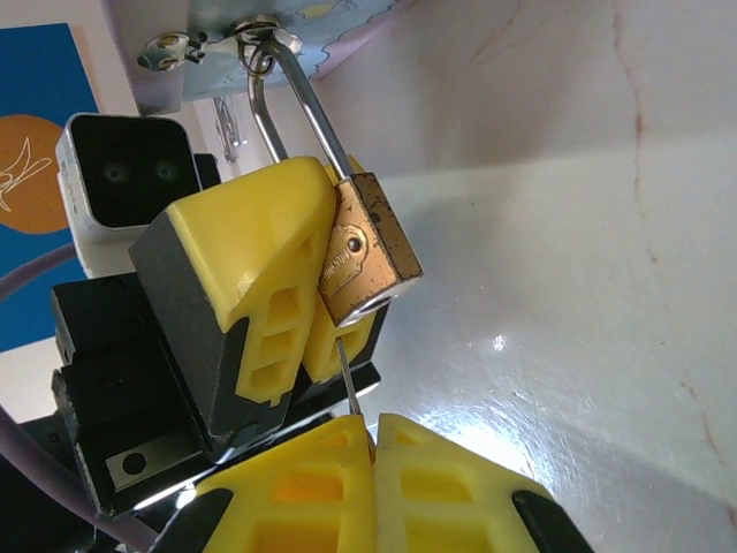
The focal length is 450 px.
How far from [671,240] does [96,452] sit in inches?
5.74

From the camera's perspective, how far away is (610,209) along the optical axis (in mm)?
85

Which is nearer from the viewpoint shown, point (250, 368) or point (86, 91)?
point (250, 368)

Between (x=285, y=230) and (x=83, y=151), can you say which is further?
(x=83, y=151)

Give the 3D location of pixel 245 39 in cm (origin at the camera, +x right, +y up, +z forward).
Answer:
(-3.0, 5.8, 11.1)

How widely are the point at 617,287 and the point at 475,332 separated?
0.192 ft

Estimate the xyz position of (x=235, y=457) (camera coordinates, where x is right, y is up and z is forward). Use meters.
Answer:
(-0.041, -0.056, 0.140)

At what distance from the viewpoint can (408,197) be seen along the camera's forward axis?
0.157 m

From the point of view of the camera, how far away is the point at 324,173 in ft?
0.329

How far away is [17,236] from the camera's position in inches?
24.86

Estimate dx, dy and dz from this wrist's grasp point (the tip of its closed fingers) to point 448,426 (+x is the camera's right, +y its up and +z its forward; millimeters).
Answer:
(32, -28, 91)

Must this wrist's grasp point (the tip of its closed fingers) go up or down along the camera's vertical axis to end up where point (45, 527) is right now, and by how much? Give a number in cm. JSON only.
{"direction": "down", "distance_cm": 5.7}

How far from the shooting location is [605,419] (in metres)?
0.103

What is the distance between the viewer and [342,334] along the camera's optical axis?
0.428ft

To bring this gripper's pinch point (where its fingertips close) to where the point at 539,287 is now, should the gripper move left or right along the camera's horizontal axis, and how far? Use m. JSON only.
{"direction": "right", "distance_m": 0.041}

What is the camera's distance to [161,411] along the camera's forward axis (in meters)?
0.136

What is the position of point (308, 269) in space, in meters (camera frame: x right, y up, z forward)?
(-0.013, 0.002, 0.104)

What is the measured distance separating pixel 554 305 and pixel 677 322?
29mm

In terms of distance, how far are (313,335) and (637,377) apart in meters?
0.079

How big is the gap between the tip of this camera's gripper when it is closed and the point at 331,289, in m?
0.035

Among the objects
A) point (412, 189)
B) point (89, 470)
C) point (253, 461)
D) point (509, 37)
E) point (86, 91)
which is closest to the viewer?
point (253, 461)

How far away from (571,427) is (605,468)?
0.037 feet

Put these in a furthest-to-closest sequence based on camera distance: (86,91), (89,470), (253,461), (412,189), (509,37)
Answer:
(86,91) → (412,189) → (89,470) → (509,37) → (253,461)

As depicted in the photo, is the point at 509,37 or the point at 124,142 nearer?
the point at 509,37

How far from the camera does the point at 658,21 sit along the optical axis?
0.068 metres

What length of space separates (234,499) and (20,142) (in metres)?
0.757

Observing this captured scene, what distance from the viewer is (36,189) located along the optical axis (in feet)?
2.077
